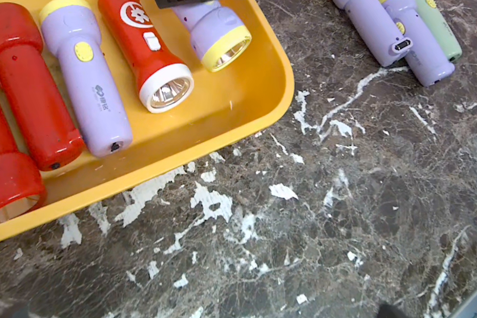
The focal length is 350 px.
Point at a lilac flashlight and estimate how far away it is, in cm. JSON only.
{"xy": [70, 29], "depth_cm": 27.7}
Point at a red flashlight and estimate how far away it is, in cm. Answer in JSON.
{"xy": [3, 27], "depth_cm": 26.0}
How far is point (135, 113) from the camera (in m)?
0.309
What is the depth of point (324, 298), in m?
0.287
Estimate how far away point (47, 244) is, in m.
0.249
